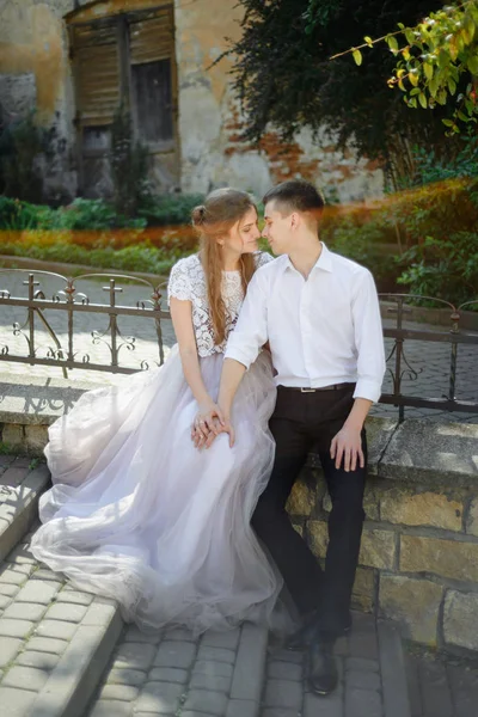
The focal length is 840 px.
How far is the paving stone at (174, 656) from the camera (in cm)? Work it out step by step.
Opposite edges: (156, 653), (194, 656)
Real span ≈ 13.2 cm
Span in pixels = sqrt((194 - 156)^2 + (656 - 653)^2) = 38 px
Distance from the camera = focal length * real span / span in pixels = 840 * 13.2 / 38 = 291.8 cm
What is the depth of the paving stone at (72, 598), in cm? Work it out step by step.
Opposite edges: (57, 595), (92, 599)
Real span ≈ 12.9 cm
Span in pixels = sqrt((92 - 57)^2 + (599 - 595)^2) = 35 px
Distance from the camera = focal length * real span / span in pixels = 840 * 12.9 / 35 = 309.6 cm
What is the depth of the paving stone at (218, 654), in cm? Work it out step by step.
Opposite edges: (197, 653), (235, 657)
Real span ≈ 13.2 cm
Span in pixels = sqrt((235 - 197)^2 + (657 - 653)^2) = 38 px
Distance from the camera = focal length * real span / span in pixels = 840 * 13.2 / 38 = 291.8 cm
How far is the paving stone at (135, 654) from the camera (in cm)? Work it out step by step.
Opposite edges: (117, 654), (153, 657)
Real span ≈ 12.6 cm
Span in pixels = sqrt((153 - 117)^2 + (657 - 654)^2) = 36 px
Distance from the camera = focal length * real span / span in pixels = 840 * 12.6 / 36 = 294.0 cm
